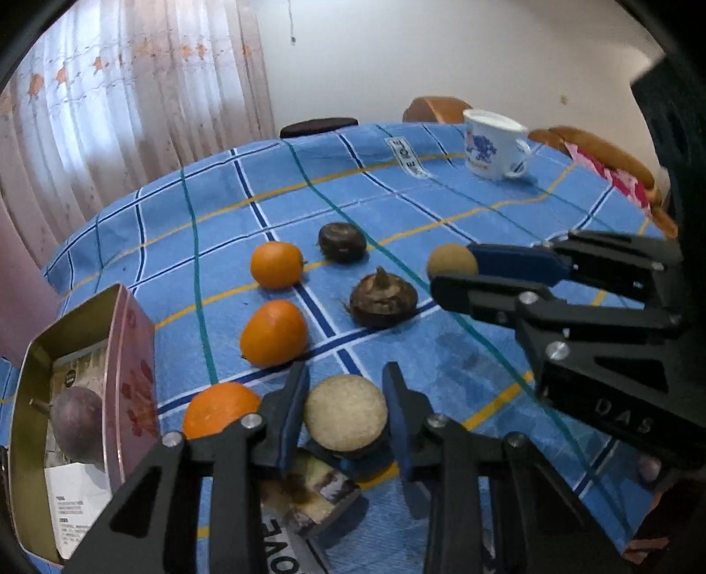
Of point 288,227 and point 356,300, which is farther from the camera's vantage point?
point 288,227

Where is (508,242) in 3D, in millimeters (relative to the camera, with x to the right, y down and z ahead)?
(154, -57, 217)

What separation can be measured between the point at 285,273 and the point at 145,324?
0.392 ft

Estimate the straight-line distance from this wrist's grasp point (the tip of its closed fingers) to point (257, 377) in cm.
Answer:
5.4

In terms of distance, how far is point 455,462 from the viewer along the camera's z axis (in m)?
0.058

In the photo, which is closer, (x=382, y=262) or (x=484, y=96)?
(x=382, y=262)

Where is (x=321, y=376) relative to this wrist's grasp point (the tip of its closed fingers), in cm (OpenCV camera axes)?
(-1.3, 0.6, 1.5)

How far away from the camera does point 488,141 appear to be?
297mm

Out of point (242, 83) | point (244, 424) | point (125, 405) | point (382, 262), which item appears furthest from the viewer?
point (242, 83)

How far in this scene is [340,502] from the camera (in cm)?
7.6

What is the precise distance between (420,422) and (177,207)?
360 millimetres

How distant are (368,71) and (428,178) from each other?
226.2 centimetres

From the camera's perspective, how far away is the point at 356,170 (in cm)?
33.9

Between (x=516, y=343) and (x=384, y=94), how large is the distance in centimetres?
251.7

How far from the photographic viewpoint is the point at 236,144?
159.7 centimetres

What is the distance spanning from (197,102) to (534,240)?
1747 millimetres

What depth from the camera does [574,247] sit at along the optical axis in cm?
9.4

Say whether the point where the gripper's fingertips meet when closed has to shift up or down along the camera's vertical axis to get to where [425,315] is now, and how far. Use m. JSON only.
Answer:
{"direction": "up", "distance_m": 0.026}

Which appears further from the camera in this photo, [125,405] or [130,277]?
[130,277]

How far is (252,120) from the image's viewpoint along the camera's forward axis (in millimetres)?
1674

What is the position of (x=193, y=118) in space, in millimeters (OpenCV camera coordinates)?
(-860, -1035, 1085)

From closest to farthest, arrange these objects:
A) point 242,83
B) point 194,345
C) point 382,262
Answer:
point 194,345 < point 382,262 < point 242,83

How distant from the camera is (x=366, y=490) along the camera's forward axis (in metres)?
0.100

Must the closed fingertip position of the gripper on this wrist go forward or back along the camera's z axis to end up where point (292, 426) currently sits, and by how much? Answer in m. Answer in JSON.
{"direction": "back", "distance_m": 0.049}

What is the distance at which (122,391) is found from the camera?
103 millimetres

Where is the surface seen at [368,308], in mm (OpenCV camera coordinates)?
(13, 4, 156)

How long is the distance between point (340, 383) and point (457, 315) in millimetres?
100
